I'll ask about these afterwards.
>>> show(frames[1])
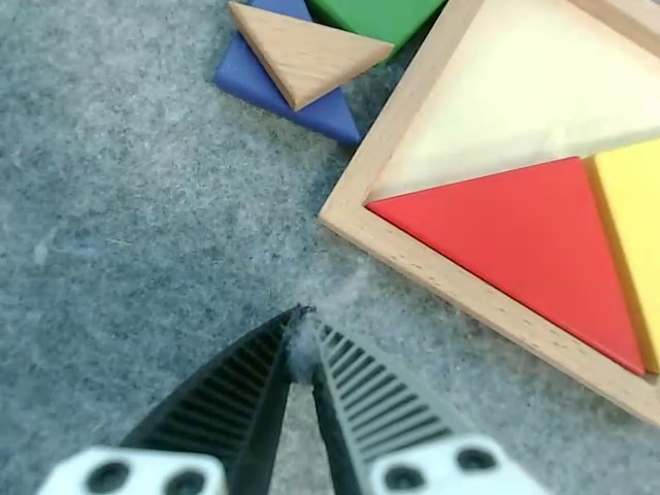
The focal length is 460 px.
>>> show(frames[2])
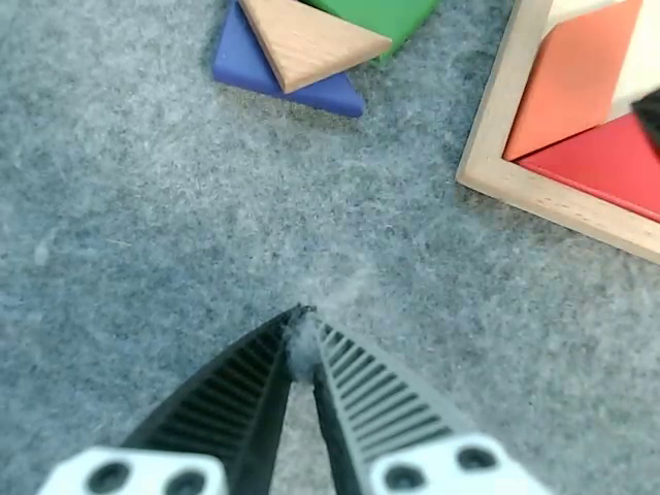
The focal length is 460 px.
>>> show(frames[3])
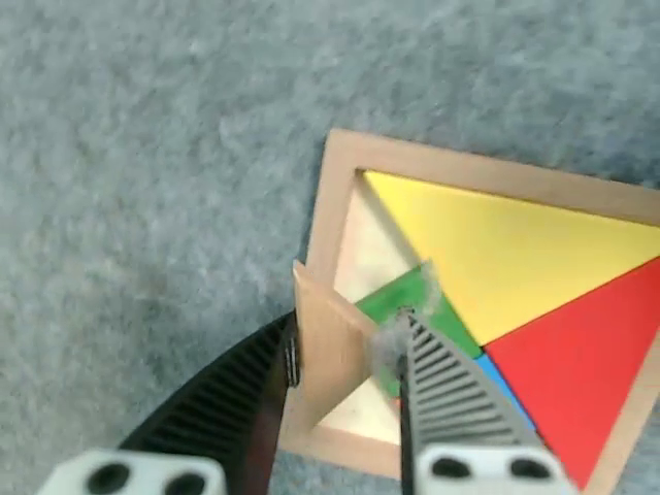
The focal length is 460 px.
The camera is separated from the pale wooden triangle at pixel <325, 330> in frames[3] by 12 cm.
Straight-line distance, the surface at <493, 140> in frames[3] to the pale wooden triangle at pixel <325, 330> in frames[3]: 8 cm.
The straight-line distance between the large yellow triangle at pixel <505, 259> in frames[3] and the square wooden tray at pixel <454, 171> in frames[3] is 3 cm.
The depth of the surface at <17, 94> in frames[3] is 16 cm.
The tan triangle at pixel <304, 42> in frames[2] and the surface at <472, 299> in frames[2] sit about 9 cm from each other.
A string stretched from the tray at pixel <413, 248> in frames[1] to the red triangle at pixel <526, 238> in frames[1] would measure 3 cm.
